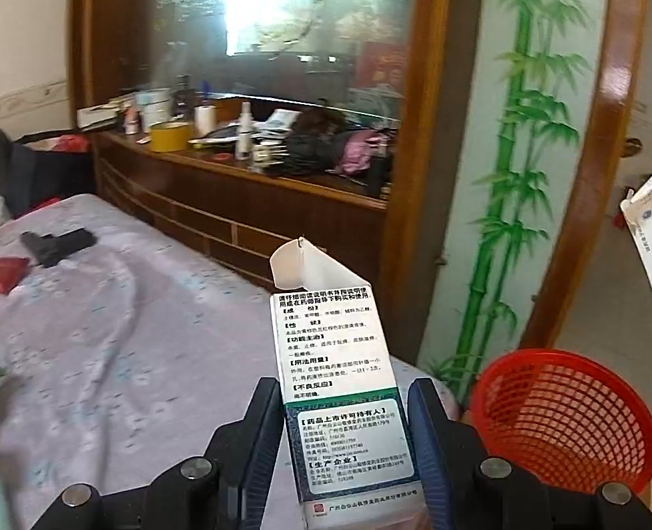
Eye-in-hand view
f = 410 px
Operator: How far does the camera sit from the spot at (212, 513)? Answer in a sentence.
Robot: The range from the camera to the spot at (212, 513) is 0.07 m.
Operator: Can you see a bed?
Robot: Yep.
Operator: Estimate the camera's range to the spot at (308, 434). Answer in a sentence.
Robot: In camera coordinates, the spot at (308, 434) has a depth of 0.11 m.
Operator: I'd like the distance from the camera to the wooden cabinet shelf near (243, 173). Answer in a sentence.
Robot: In camera coordinates, the wooden cabinet shelf near (243, 173) has a depth of 0.74 m.
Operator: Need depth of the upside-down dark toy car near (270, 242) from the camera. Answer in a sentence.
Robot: I can't find the upside-down dark toy car in this picture.
Operator: Check whether the distance from the camera to the yellow tape roll is below 1 m.
Robot: Yep.
